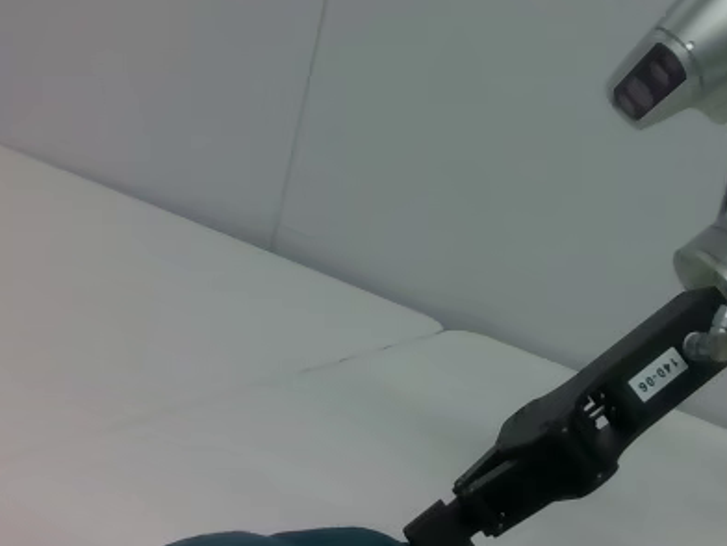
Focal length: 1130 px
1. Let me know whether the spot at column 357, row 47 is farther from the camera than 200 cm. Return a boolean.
false
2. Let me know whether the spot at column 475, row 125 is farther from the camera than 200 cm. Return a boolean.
false
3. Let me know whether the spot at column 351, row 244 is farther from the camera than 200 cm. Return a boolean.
false
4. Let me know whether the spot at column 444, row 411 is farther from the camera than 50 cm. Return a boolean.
true
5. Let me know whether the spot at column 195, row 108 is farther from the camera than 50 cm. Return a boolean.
true
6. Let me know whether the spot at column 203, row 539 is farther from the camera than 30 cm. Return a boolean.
true
